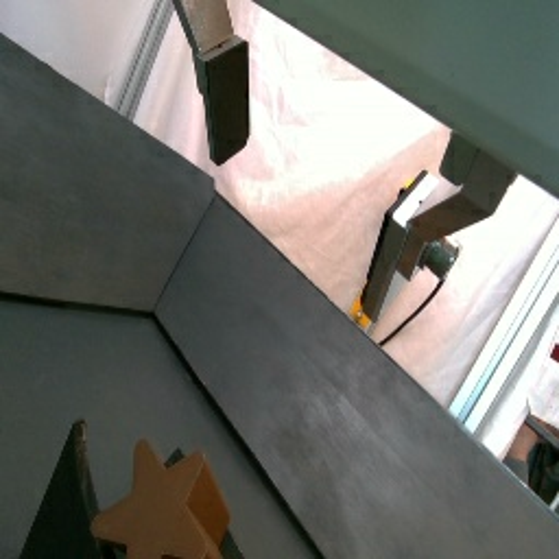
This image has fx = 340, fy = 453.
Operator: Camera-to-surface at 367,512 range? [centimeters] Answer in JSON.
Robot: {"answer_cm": 35.3}
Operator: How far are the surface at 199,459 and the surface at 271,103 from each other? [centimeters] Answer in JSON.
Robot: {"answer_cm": 62.2}
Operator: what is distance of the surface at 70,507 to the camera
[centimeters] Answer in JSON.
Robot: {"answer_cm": 17.5}
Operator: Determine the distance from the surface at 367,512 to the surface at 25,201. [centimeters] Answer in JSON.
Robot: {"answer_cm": 43.3}
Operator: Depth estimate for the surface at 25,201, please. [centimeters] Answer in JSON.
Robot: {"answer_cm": 35.4}
